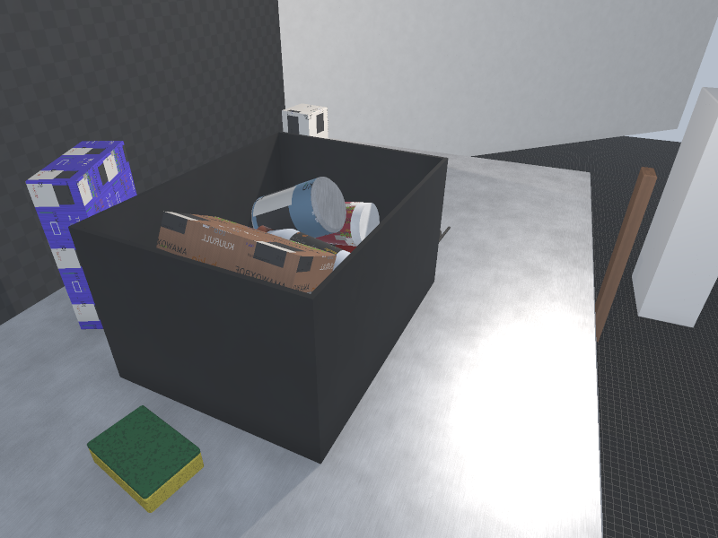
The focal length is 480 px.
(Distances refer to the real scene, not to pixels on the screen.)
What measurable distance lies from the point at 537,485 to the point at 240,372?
1.088ft

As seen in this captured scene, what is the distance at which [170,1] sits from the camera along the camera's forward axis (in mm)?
1016

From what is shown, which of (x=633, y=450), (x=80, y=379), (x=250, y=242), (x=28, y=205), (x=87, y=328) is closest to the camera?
(x=250, y=242)

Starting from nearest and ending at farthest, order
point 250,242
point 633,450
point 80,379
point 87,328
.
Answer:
point 250,242, point 80,379, point 87,328, point 633,450

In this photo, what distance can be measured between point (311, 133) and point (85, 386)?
0.64m

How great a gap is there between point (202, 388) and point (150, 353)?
77mm

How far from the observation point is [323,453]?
0.52m

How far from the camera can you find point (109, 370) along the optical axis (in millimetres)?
639

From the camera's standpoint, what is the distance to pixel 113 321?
56.7 cm

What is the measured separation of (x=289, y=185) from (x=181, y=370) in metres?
0.41

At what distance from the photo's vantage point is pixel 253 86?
135.4cm

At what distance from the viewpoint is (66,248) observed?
638 millimetres

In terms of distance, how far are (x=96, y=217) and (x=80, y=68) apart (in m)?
0.48

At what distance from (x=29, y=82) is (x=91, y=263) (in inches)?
17.93

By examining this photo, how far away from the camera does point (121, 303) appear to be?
540mm

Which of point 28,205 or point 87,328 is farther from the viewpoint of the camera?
point 28,205

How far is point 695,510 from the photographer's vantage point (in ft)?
4.58

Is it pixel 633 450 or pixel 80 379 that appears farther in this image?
pixel 633 450

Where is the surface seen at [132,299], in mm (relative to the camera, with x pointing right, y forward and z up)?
(-248, 527, -34)

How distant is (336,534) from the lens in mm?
457

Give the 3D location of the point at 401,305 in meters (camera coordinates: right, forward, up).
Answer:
(0.059, 0.670, -0.051)

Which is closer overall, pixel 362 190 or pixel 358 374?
pixel 358 374

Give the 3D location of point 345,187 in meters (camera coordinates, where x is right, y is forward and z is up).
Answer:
(-0.023, 0.809, 0.137)
